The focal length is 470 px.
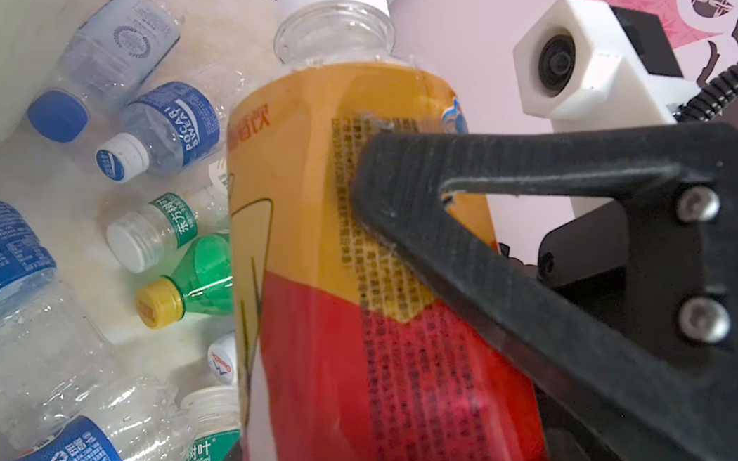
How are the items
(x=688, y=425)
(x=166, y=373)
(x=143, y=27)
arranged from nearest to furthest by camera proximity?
1. (x=688, y=425)
2. (x=166, y=373)
3. (x=143, y=27)

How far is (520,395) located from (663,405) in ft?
0.069

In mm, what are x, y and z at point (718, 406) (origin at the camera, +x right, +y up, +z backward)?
(53, -25, -70)

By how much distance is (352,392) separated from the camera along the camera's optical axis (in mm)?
74

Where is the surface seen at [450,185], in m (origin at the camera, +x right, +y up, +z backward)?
(0.014, 0.008, -0.081)

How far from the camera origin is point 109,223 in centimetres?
37.7

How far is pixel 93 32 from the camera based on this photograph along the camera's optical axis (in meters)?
0.368

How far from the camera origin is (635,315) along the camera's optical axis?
3.51 inches

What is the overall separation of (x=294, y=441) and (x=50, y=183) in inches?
14.42

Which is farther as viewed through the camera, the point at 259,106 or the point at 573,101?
the point at 573,101

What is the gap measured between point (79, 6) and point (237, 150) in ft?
0.737

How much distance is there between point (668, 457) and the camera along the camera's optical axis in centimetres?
7.0

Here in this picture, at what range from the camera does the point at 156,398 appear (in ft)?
1.094

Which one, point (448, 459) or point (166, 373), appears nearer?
point (448, 459)

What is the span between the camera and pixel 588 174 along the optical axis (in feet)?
0.279

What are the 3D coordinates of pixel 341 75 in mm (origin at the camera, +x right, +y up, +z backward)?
(-5, 29, -92)

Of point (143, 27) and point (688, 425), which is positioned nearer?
point (688, 425)

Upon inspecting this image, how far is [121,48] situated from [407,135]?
37.6 cm

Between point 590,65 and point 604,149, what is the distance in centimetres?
6.7

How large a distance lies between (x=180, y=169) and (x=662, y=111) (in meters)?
0.355

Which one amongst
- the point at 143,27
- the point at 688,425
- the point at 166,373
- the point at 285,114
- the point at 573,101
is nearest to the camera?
the point at 688,425

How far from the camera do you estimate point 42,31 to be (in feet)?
0.805

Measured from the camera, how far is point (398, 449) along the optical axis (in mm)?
71
